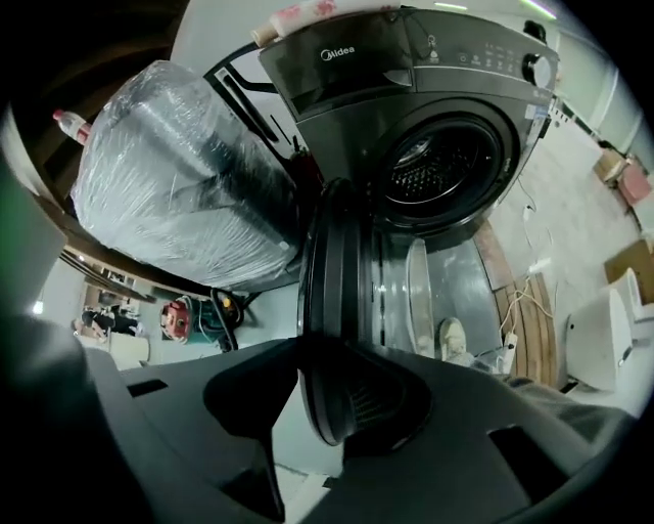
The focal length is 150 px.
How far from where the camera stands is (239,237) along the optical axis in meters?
0.494

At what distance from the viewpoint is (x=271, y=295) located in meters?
0.967

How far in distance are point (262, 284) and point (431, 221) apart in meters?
0.888

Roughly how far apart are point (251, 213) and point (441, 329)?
0.939 m

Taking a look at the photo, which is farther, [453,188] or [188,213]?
[453,188]

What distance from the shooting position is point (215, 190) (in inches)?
14.18

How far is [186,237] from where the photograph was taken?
396mm

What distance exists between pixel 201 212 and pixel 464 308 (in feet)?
3.738

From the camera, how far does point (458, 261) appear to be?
2.266ft

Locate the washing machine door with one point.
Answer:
[332, 260]

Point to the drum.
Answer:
(434, 169)

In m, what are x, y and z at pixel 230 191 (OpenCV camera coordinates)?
(-0.286, -0.213, 0.394)

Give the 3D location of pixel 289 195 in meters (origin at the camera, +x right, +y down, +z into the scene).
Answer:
(-0.177, -0.327, 0.707)

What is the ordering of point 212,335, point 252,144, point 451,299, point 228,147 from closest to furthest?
point 228,147
point 252,144
point 451,299
point 212,335

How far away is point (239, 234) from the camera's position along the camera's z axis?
1.591 feet

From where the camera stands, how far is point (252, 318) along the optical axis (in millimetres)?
942

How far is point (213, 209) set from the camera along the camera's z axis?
14.86 inches

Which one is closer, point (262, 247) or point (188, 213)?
point (188, 213)

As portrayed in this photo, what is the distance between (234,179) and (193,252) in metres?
0.303
